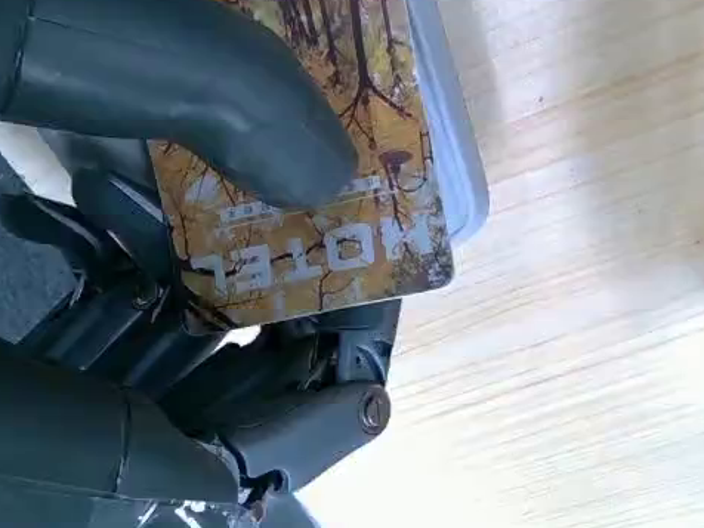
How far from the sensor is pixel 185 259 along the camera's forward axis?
5.37 inches

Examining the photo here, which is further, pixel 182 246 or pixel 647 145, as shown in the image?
pixel 647 145

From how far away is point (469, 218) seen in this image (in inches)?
7.74

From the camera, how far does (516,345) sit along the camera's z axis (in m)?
0.28

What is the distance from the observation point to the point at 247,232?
0.13 metres

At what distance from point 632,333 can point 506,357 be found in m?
0.05

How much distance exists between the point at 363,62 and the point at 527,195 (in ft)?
0.41

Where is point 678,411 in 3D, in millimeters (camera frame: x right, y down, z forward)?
(157, 71, 310)

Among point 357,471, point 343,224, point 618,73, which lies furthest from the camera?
point 357,471

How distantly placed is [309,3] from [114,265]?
0.07 metres

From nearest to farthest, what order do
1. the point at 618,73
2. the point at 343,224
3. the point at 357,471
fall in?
1. the point at 343,224
2. the point at 618,73
3. the point at 357,471

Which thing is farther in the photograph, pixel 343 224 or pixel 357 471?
pixel 357 471

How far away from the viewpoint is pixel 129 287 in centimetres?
14.3

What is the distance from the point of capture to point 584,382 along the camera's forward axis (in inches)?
11.55

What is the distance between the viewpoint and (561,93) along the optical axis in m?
0.21

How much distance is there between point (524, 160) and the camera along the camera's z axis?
0.729 feet

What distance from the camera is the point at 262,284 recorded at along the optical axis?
137 millimetres

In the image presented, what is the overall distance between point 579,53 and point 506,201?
5.6 centimetres

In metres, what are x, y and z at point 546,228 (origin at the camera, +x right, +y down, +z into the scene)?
(0.072, -0.013, 0.240)

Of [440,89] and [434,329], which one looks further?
[434,329]

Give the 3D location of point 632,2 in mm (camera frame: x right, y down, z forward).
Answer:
(83, -78, 191)

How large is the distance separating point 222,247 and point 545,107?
127 mm

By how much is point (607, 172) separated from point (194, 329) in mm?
159
